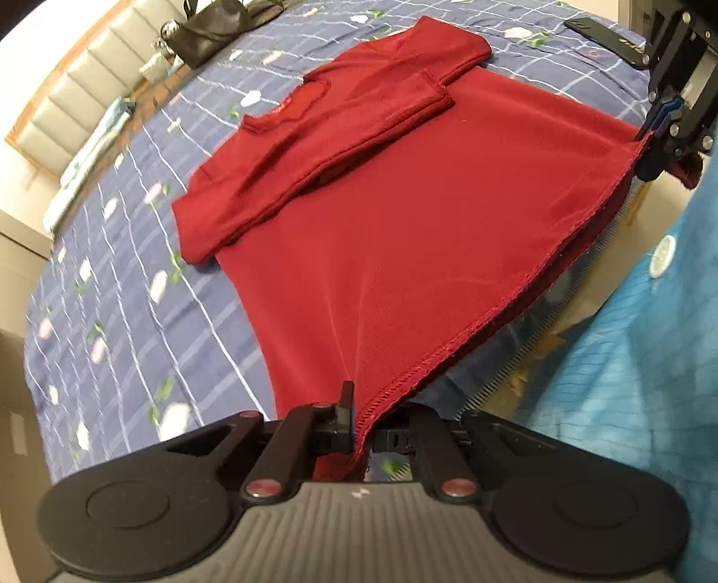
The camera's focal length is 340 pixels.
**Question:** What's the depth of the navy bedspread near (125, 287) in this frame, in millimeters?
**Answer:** 445

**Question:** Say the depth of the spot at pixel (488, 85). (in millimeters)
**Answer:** 284

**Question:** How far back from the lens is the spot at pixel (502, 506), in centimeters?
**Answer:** 5.1

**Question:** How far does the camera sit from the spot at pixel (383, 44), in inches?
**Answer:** 15.2

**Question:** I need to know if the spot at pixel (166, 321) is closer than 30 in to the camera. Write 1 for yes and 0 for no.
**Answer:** 1

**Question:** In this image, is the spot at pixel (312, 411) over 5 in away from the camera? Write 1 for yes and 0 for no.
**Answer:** 0

